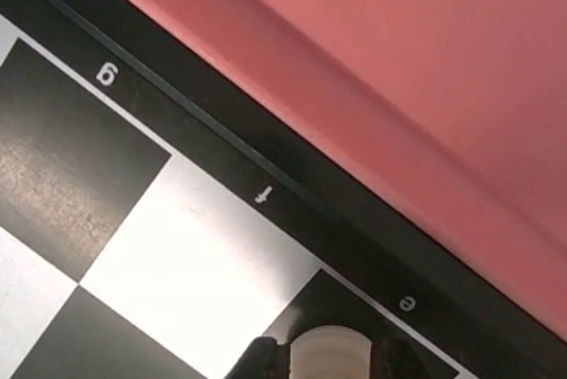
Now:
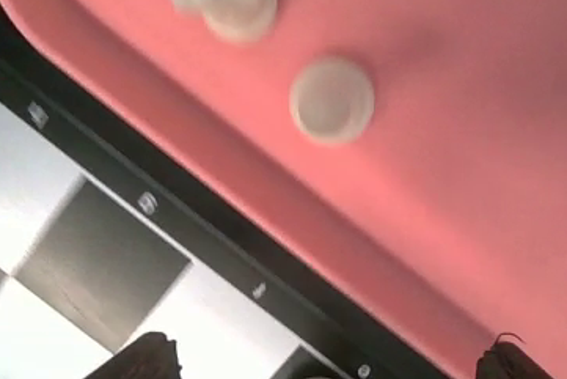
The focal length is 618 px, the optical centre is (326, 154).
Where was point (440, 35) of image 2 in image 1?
out of view
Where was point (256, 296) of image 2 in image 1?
[260, 202]
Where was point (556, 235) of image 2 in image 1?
out of view
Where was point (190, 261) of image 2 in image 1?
[169, 156]
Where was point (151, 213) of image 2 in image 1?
[113, 88]
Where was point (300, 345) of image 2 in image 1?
[321, 268]
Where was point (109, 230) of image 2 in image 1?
[57, 112]
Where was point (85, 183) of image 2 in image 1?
[21, 46]
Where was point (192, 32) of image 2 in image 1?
out of view
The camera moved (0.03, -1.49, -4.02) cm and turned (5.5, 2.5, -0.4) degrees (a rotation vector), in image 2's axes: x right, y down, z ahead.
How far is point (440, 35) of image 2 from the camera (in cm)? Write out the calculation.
In image 1: out of view, so can't triangulate
Depth ~ 14.3 cm
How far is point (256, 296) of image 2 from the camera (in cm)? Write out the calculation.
In image 1: (260, 202)
Lens distortion: small
With the camera's turn undone = (260, 202) rotated by (-5.5, -2.5, 0.4) degrees = (231, 262)
Shift in y = 262 - 296 = -34 px
Pixels from centre = 262 - 154 = 108 px
Depth = (focal length * move down - pixels from centre * move ahead) / shift = (618 * (-1.49) - 108 * (-4.02)) / (-34) = (-920.82 - (-434.16)) / (-34) = -486.66 / (-34) = 14.3 cm
